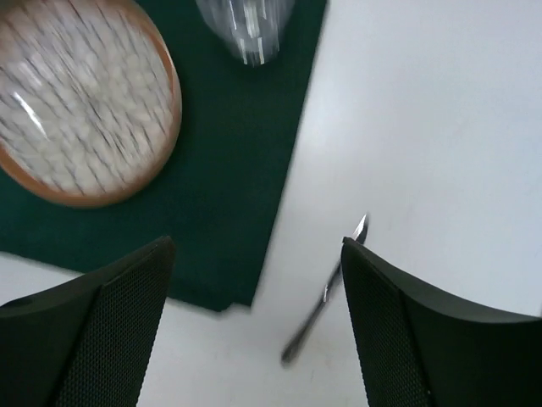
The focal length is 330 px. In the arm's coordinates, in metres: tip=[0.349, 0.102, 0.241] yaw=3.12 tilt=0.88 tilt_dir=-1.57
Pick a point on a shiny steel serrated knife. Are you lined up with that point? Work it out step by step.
Shiny steel serrated knife: at (292, 349)
Where the gripper would land if lowered vertically: (270, 221)
Error right in the picture ≈ 0.026 m
Error up in the picture ≈ -0.147 m
Picture right, in the arm's axes = (cos(yaw), sin(yaw)) = (cos(3.12), sin(3.12)) = (-1.000, 0.022)
Picture up, in the arm's axes = (-sin(yaw), cos(yaw)) = (-0.022, -1.000)
Move = error right × picture right + error up × picture up = 0.026 × (-1.000, 0.022) + (-0.147) × (-0.022, -1.000) = (-0.023, 0.148) m
New position = tip + move = (0.349, 0.102) + (-0.023, 0.148) = (0.326, 0.250) m
Distance to move = √((-0.023)² + 0.148²) = 0.150 m
Lined up (within 0.02 m)? 0.150 ≥ 0.02, so no
